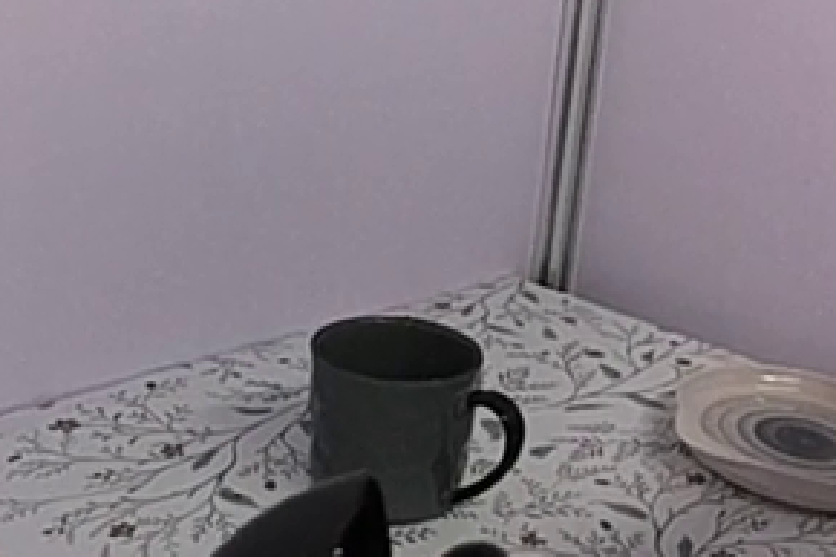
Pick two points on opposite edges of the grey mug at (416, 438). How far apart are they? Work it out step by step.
Real size ~ 11.3 cm
Endpoints: (416, 318), (416, 523)
Apparent size = 523 - 318 = 205 px
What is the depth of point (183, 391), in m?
0.636
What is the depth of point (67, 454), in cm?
54.1
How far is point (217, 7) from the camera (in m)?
0.604
